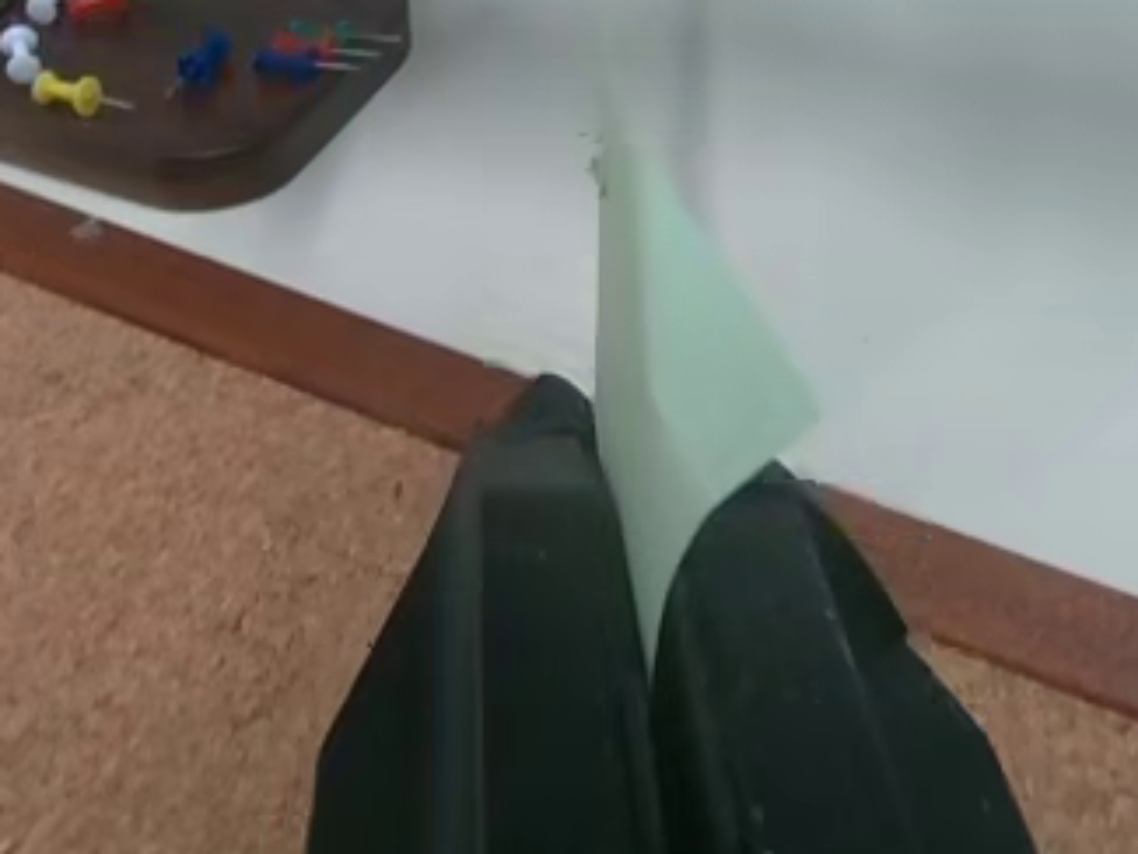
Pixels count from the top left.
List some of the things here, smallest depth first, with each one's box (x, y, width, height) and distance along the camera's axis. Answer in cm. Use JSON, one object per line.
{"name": "push pin", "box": [165, 28, 66, 66], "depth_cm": 28.7}
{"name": "push pin", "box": [252, 49, 109, 31], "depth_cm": 28.9}

